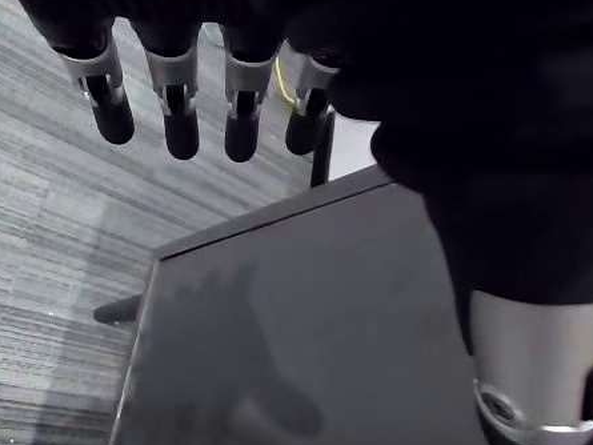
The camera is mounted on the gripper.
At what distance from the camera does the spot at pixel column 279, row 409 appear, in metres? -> 0.258
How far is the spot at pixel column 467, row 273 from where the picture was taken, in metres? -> 0.072
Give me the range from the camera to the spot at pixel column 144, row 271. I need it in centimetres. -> 66.7
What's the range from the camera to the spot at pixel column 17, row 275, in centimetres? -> 54.4
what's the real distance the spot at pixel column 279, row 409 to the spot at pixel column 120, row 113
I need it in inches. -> 8.0
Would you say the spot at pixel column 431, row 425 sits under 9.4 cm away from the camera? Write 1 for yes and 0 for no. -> 0
